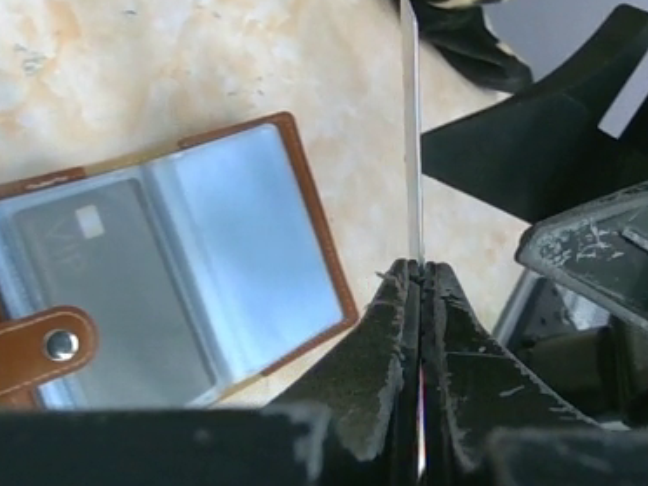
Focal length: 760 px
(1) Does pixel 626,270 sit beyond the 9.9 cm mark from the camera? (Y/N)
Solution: Y
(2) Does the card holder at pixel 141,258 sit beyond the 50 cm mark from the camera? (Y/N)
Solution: N
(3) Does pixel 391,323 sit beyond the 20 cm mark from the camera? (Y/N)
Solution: N
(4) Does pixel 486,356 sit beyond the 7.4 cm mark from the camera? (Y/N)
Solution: Y
